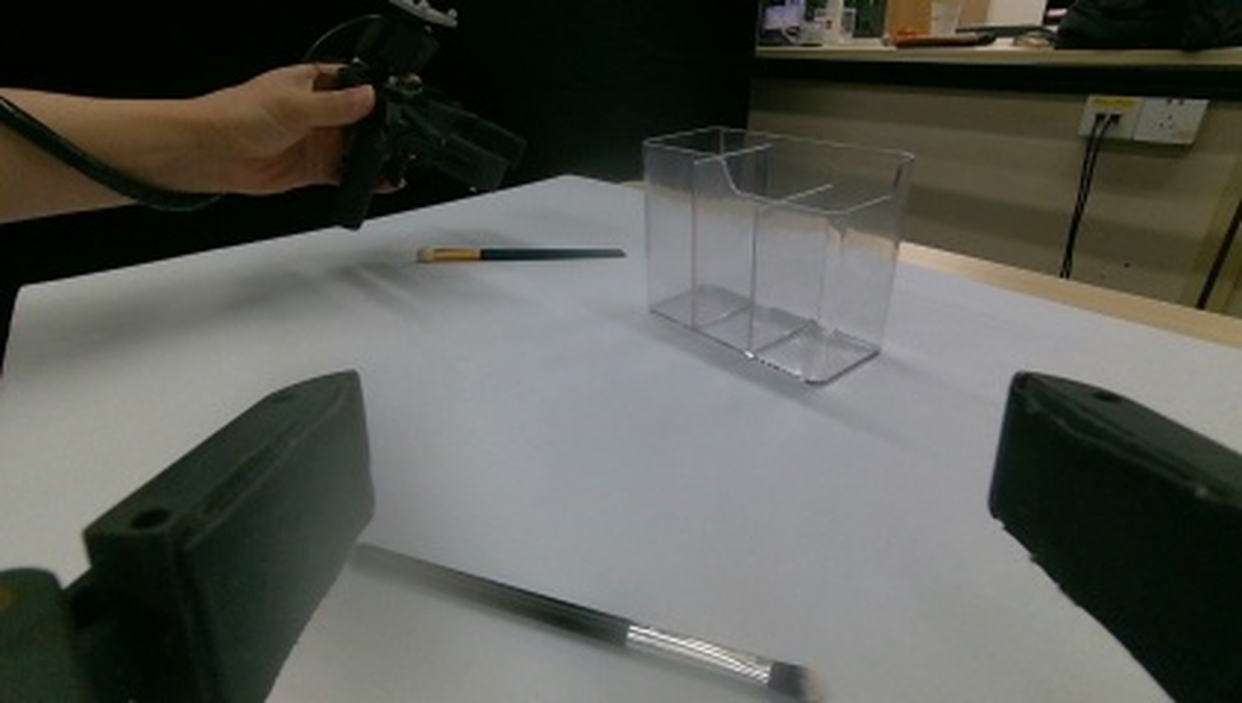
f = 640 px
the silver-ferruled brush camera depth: 19 cm
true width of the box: 13 cm
